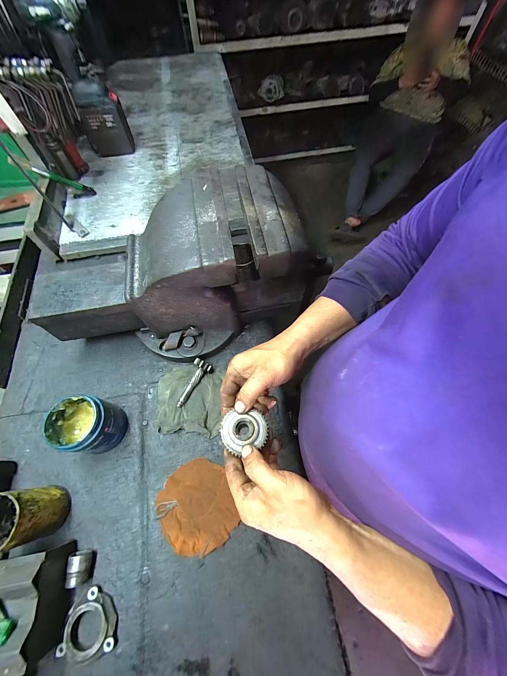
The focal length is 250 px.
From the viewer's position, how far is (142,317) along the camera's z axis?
470 mm

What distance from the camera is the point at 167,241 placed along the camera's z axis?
38.5 cm

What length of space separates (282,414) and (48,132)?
3.042 ft

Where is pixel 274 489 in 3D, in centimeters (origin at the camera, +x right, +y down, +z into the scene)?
(2.1, 15.5, 26.0)

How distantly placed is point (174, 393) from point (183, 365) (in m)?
0.064

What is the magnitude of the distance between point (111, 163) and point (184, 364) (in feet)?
2.482

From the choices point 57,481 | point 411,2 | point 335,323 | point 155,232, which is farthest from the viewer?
point 411,2

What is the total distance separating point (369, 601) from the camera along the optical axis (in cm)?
23.2

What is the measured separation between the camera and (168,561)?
417 millimetres

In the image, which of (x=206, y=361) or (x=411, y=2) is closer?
(x=206, y=361)

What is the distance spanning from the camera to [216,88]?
1.006 m

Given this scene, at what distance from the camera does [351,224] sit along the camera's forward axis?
176.0 cm

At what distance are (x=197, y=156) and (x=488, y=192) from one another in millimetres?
870

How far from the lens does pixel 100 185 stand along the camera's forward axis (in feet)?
2.581

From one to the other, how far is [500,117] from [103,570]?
8.327 feet

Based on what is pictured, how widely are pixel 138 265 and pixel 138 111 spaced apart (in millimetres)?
942

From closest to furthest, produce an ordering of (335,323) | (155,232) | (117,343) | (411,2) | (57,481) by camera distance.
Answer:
1. (335,323)
2. (155,232)
3. (57,481)
4. (117,343)
5. (411,2)

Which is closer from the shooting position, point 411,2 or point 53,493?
point 53,493

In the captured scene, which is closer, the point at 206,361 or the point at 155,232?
the point at 155,232

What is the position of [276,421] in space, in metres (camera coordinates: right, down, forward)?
(0.046, 0.166, 0.506)

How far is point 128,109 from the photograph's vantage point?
3.213ft

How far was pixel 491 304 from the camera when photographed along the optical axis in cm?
17.7

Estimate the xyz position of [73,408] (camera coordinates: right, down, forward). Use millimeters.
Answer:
(-323, 126, 455)
